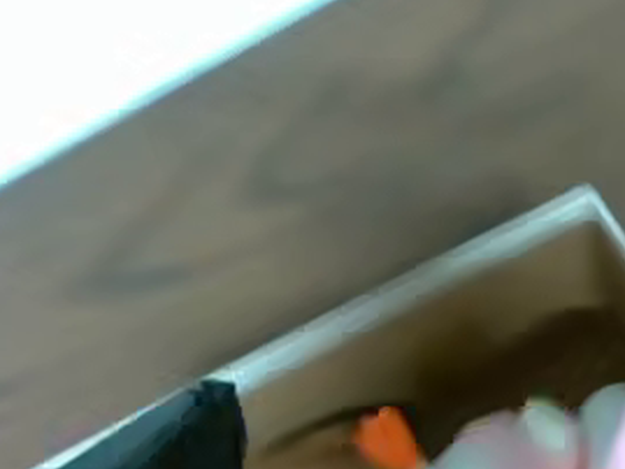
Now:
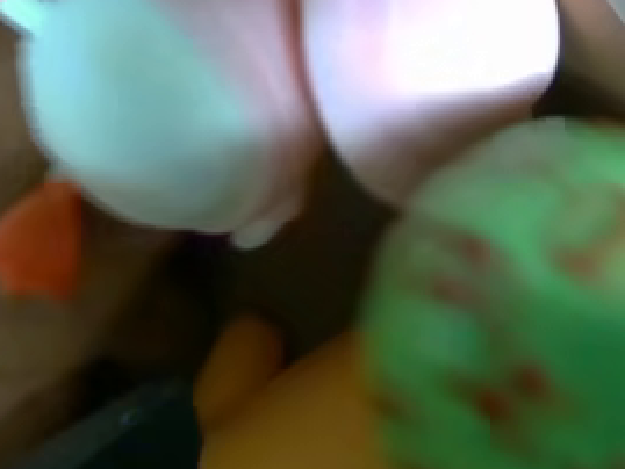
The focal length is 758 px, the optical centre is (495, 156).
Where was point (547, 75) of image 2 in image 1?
out of view
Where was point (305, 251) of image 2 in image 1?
out of view
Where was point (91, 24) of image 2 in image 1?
out of view
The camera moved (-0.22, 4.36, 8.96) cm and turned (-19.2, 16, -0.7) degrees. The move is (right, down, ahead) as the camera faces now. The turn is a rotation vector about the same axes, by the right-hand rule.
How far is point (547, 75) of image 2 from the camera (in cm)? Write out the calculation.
Match in image 1: out of view, so can't triangulate
Estimated depth ≈ 13.5 cm
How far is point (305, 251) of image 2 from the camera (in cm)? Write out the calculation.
Match in image 1: out of view, so can't triangulate
Estimated depth ≈ 19.9 cm
